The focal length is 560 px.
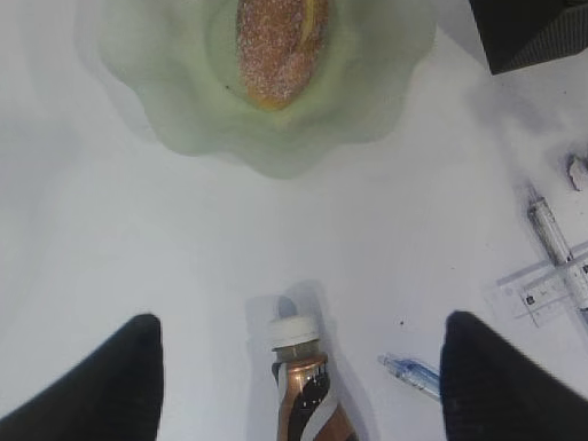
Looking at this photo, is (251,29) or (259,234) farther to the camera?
(259,234)

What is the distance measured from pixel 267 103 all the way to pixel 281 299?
5.46 inches

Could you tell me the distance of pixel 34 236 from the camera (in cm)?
40.0

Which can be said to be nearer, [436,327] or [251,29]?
[251,29]

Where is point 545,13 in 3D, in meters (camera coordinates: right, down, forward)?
(0.153, -0.126, 0.343)

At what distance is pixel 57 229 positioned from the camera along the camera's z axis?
401 millimetres

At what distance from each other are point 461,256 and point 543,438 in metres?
0.35

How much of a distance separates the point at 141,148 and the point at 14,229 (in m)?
0.10

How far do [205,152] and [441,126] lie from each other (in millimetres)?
181

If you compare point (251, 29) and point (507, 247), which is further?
point (507, 247)

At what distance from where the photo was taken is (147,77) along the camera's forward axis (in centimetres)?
37.0

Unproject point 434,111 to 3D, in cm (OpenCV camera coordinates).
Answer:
(10.6, -8.2, 42.4)

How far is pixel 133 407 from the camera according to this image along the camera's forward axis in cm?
10.1

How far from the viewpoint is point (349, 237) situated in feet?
1.35

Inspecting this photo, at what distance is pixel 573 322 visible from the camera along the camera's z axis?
0.41 meters

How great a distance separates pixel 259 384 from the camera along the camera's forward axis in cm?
39.8

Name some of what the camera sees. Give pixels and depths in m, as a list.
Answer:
- plate (201, 109): 0.399 m

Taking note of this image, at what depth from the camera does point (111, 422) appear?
9.1 centimetres
